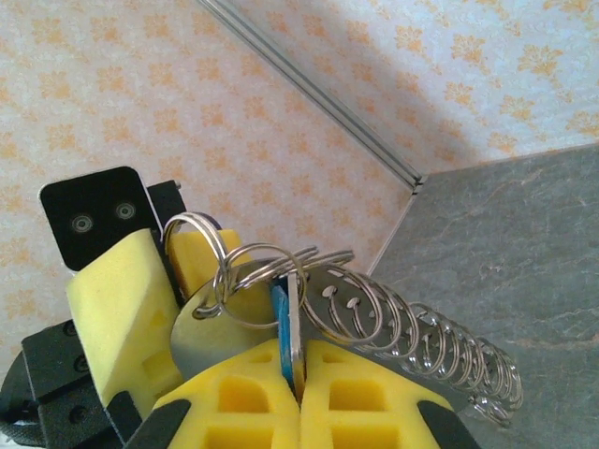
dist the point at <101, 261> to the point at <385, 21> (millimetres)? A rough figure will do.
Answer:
602 millimetres
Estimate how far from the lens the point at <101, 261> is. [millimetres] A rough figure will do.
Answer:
89 millimetres
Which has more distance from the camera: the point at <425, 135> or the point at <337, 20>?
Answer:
the point at <425, 135>
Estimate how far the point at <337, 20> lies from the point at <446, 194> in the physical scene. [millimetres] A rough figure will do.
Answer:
394 millimetres
